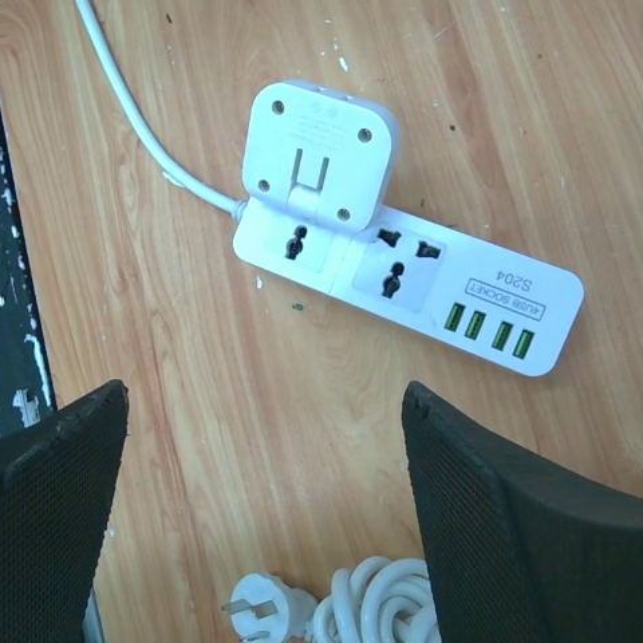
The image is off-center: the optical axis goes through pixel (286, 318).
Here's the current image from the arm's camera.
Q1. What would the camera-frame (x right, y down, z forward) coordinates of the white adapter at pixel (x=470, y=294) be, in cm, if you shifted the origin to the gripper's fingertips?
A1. (8.8, -3.0, 10.7)

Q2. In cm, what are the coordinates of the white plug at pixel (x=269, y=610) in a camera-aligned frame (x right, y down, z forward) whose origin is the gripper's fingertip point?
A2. (-0.2, 12.1, 12.7)

